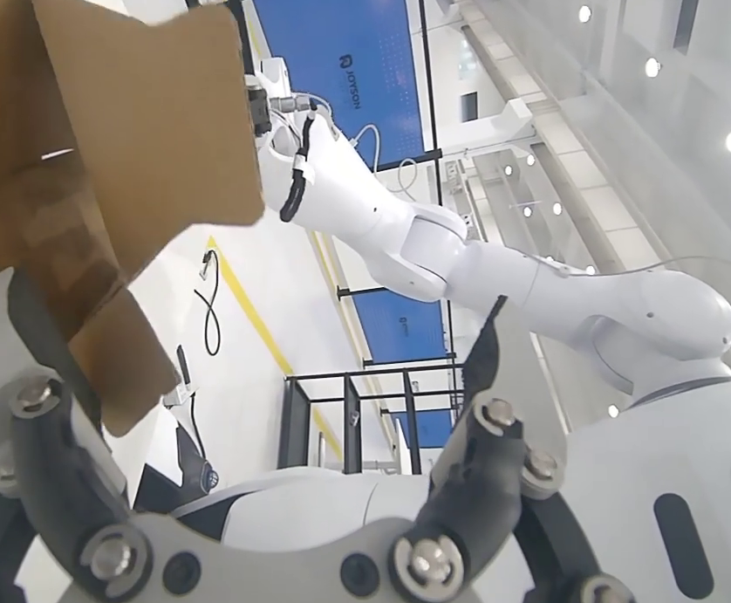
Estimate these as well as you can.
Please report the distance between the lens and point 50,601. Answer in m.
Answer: 0.264 meters or so.
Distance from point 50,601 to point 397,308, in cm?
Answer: Roughly 435.5 centimeters in a straight line.
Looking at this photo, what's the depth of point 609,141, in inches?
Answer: Around 202.3 inches.
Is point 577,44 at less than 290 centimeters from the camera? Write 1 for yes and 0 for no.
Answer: 0
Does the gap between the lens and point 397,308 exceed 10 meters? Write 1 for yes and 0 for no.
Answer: 0
